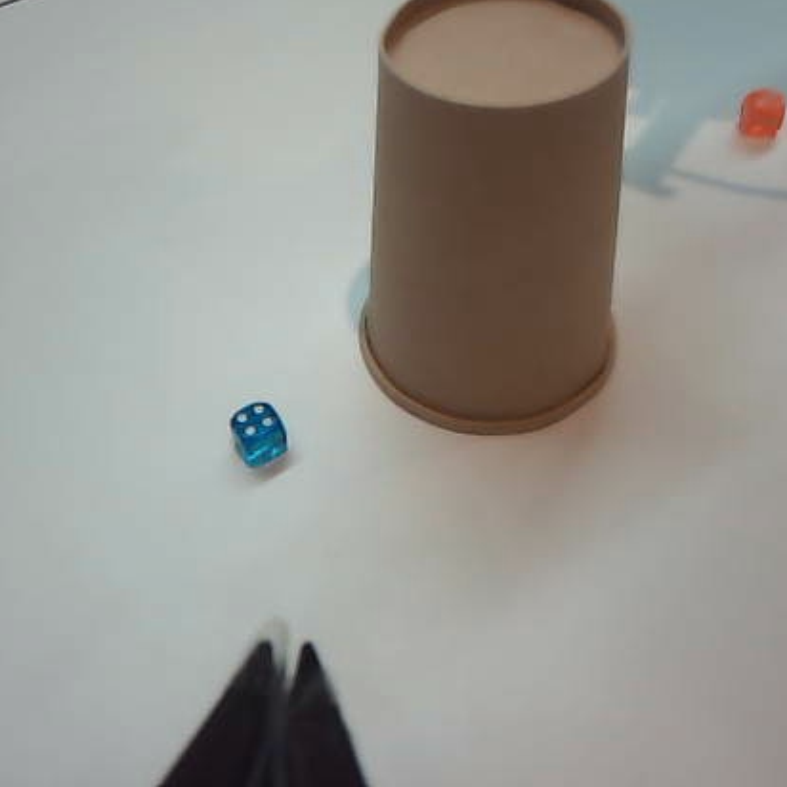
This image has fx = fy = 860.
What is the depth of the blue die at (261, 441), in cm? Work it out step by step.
Real size ≈ 1.5 cm
Edge pixels: (250, 406), (269, 462)
Apparent size = √((269 − 250)² + (462 − 406)²) = 59 px
Depth = focal length × real size ÷ apparent size = 860 × 1.5 ÷ 59 = 21.9 cm
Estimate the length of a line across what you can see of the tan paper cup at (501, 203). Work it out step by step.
Real size ≈ 5.6 cm
Edge pixels: (374, 197), (616, 210)
Apparent size = √((616 − 374)² + (210 − 197)²) = 242 px
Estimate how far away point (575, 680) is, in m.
0.19
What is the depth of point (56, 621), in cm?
20.1
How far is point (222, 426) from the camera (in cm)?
23.5
